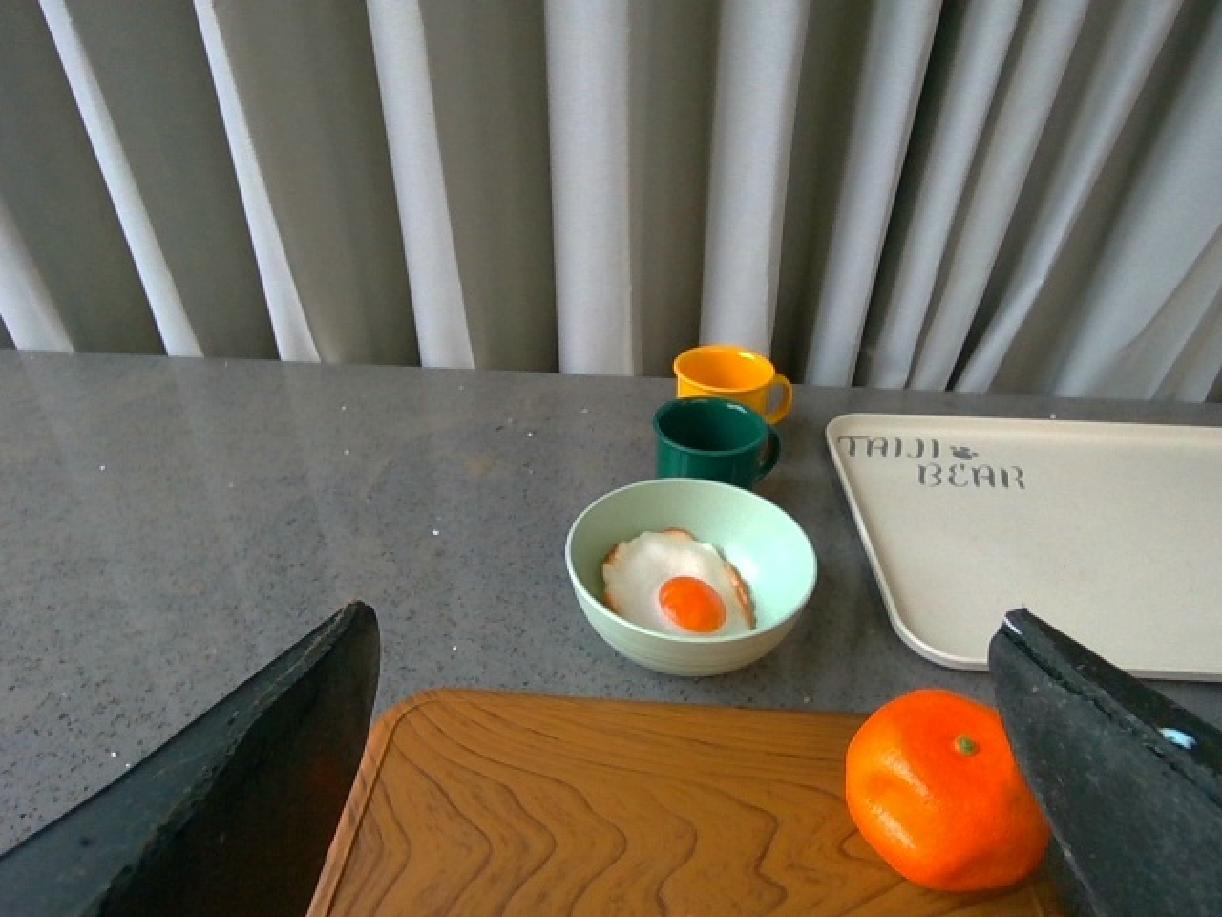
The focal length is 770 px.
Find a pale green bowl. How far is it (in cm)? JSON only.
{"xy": [757, 535], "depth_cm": 44.2}
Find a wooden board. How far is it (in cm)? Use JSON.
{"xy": [499, 803], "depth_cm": 32.1}
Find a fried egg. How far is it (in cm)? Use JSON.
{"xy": [673, 583], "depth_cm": 41.3}
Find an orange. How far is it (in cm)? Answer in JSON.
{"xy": [940, 797], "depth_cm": 27.3}
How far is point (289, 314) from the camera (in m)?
0.673
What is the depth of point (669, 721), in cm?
35.8
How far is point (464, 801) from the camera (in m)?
0.321
